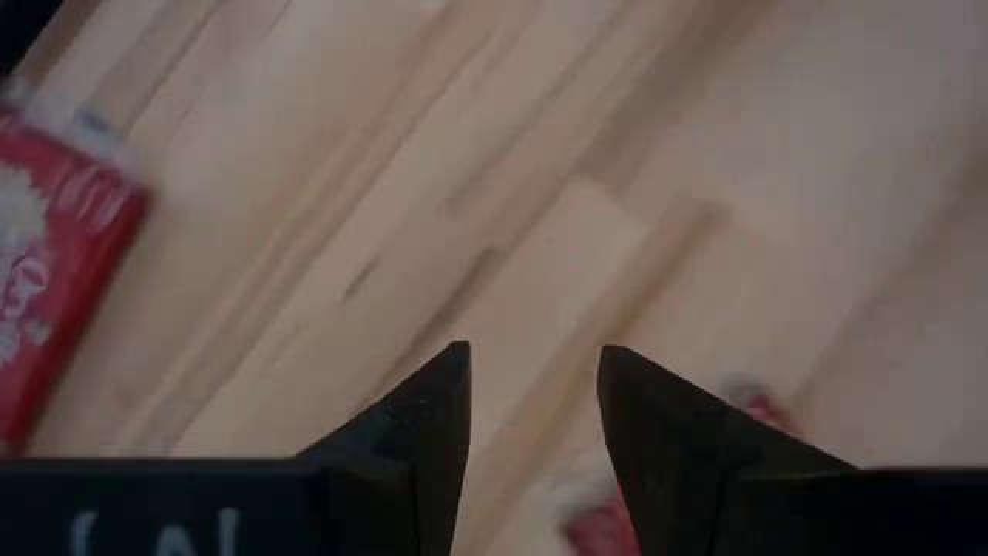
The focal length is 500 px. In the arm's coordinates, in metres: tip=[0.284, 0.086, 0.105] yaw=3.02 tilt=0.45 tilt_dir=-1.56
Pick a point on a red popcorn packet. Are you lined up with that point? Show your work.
Red popcorn packet: pixel (73, 203)
Where the gripper would land: (537, 350)
Gap right in the picture ~ -0.209 m
Gap up in the picture ~ 0.066 m
Picture right, in the arm's axes = (cos(yaw), sin(yaw)) = (cos(3.02), sin(3.02)) = (-0.993, 0.121)
Picture up, in the arm's axes = (-sin(yaw), cos(yaw)) = (-0.121, -0.993)
Move = gap right * picture right + gap up * picture up = -0.209 * (-0.993, 0.121) + 0.066 * (-0.121, -0.993) = (0.200, -0.091) m
New position = tip + move = (0.284, 0.086) + (0.200, -0.091) = (0.484, -0.005) m
Length of the move = sqrt(0.200**2 + (-0.091)**2) = 0.220 m
Lined up (within 0.02 m)? 0.220 >= 0.02, so no
